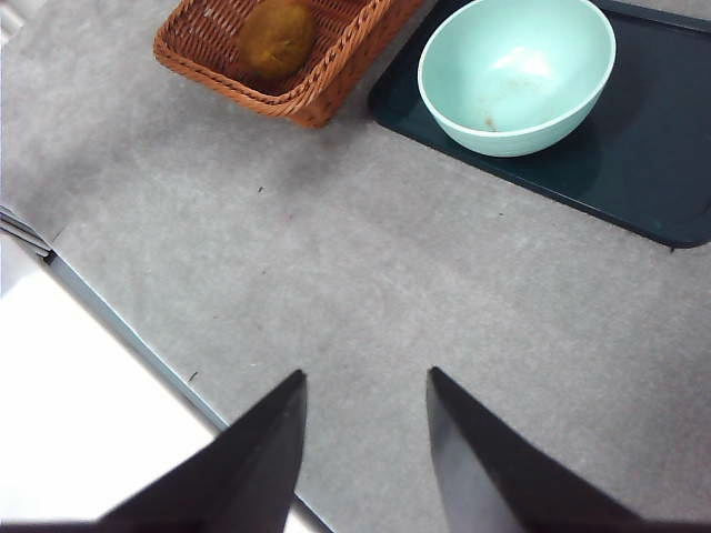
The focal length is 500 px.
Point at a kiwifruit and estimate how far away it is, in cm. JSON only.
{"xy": [279, 37], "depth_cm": 41.1}
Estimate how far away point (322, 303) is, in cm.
36.0
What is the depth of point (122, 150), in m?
0.496
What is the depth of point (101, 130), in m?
0.518
